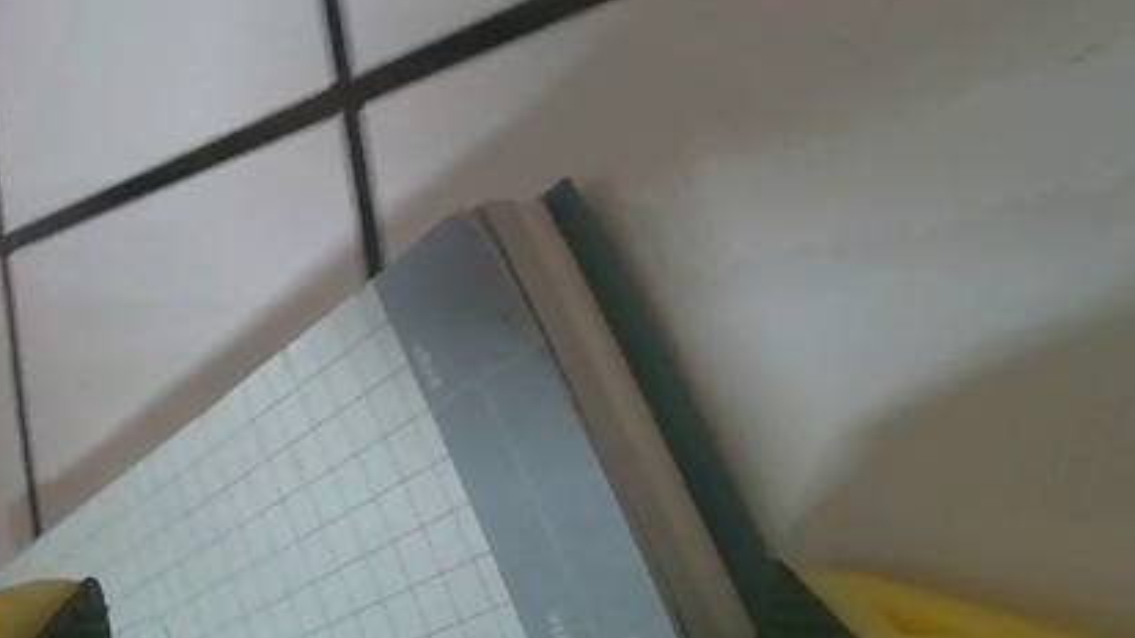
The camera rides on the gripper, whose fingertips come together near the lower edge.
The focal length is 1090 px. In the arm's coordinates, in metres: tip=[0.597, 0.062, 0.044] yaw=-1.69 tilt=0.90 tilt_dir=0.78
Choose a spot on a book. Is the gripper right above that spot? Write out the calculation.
Book: at (430, 589)
Going straight down, the gripper lands at: (544, 594)
Gap right in the picture ≈ -0.016 m
Gap up in the picture ≈ -0.002 m
Picture right, in the arm's axes = (cos(yaw), sin(yaw)) = (cos(-1.69), sin(-1.69)) = (-0.119, -0.993)
Picture up, in the arm's axes = (-sin(yaw), cos(yaw)) = (0.993, -0.119)
Move = gap right × picture right + gap up × picture up = -0.016 × (-0.119, -0.993) + (-0.002) × (0.993, -0.119) = (0.000, 0.016) m
Goal = tip + move = (0.597, 0.062) + (0.000, 0.016) = (0.597, 0.078) m
Length of the move = √(0.000² + 0.016²) = 0.016 m
Lined up (within 0.02 m)? 0.016 < 0.02, so yes
